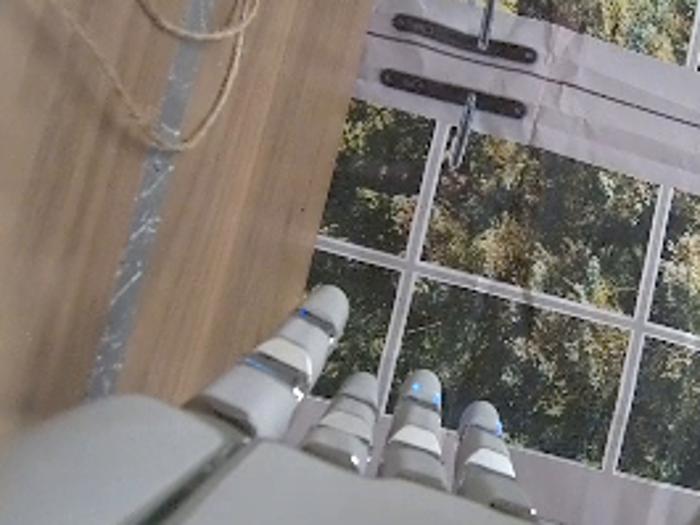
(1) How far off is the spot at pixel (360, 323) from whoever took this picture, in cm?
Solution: Estimated at 49.9 cm.
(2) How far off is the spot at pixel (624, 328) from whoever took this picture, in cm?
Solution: Estimated at 45.7 cm.
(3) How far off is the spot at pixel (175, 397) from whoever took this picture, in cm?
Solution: Estimated at 30.7 cm.
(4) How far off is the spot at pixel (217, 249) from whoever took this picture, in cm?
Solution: Estimated at 32.1 cm.
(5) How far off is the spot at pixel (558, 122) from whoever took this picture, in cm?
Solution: Estimated at 49.4 cm.
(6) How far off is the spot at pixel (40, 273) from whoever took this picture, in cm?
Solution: Estimated at 20.0 cm.
